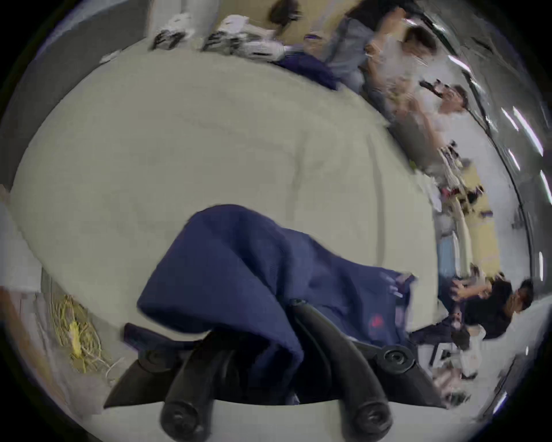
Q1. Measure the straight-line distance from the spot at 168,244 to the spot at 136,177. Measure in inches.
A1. 5.8 in

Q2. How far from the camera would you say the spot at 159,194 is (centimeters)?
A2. 23.1 cm

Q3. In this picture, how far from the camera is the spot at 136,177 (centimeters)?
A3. 22.2 cm

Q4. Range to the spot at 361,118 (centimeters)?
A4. 57.5 cm

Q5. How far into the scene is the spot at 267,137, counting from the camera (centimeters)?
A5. 34.0 cm

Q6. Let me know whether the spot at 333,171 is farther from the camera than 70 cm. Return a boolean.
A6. false

